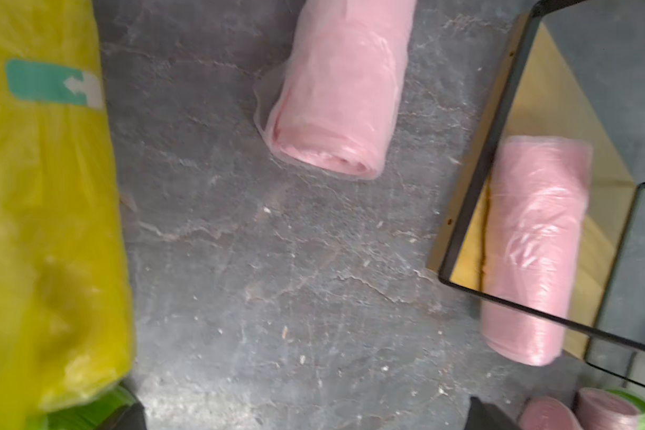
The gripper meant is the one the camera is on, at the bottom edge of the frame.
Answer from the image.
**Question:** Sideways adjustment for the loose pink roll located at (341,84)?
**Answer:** right by 1.8 centimetres

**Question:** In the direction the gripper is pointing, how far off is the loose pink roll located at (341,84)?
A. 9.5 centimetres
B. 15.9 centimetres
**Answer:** A

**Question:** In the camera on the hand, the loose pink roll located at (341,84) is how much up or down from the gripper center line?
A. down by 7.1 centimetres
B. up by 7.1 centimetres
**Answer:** B

